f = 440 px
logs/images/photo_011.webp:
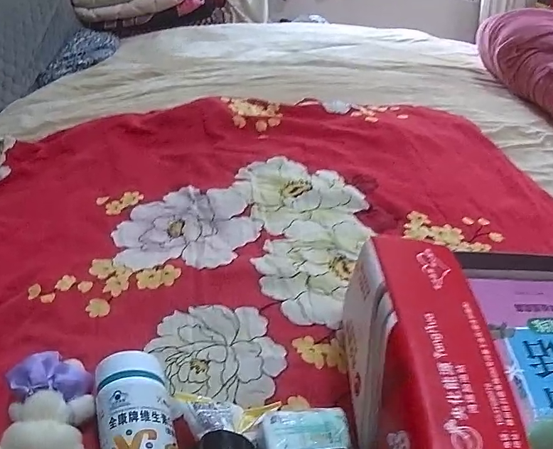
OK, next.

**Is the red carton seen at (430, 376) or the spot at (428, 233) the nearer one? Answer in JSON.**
{"estimate": "red carton seen at (430, 376)"}

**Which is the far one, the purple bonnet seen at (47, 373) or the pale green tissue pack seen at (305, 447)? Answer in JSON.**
{"estimate": "purple bonnet"}

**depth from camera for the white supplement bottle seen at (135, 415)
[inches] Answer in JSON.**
{"estimate_in": 9.0}

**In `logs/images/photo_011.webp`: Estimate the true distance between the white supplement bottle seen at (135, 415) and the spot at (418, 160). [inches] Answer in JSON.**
{"estimate_in": 20.1}

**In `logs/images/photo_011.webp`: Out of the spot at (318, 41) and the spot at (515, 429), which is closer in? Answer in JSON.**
{"estimate": "spot at (515, 429)"}

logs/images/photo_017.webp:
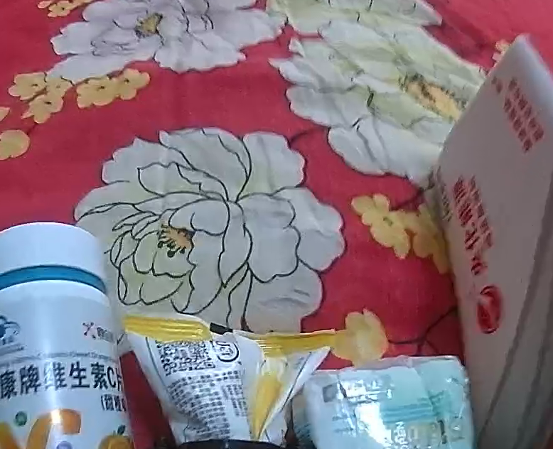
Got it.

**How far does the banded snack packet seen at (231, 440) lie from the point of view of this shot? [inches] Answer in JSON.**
{"estimate_in": 3.8}

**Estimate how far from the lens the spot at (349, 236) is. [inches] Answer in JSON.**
{"estimate_in": 6.6}

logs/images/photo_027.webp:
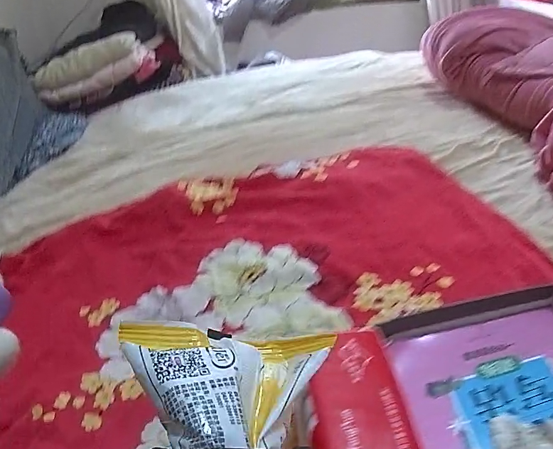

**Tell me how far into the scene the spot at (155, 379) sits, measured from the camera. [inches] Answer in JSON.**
{"estimate_in": 4.3}

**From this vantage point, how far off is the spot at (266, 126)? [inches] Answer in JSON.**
{"estimate_in": 42.8}

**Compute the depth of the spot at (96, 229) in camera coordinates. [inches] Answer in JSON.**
{"estimate_in": 27.8}

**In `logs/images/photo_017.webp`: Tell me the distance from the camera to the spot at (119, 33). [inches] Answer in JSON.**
{"estimate_in": 10.8}

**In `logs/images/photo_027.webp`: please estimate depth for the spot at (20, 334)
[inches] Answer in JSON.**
{"estimate_in": 20.9}

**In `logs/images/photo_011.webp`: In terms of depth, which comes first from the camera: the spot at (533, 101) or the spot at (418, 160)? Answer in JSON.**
{"estimate": "spot at (418, 160)"}

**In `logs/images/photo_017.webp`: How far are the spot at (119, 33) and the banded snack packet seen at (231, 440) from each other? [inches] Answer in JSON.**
{"estimate_in": 11.0}

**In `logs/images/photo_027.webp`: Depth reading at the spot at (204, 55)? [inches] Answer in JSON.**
{"estimate_in": 93.0}

